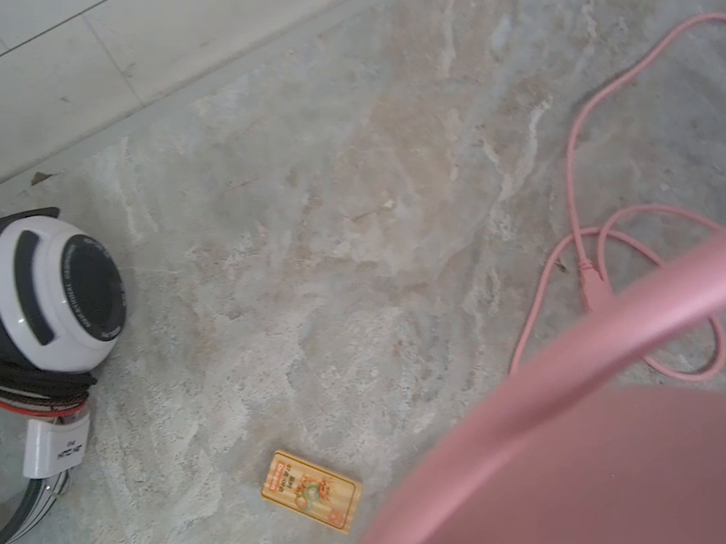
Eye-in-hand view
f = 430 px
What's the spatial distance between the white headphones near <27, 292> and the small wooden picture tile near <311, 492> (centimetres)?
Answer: About 19.8cm
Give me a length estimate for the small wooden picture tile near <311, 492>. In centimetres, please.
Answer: About 5.9cm
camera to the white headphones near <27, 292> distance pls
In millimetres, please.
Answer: About 245mm
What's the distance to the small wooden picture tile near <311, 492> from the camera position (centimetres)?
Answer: About 27.0cm
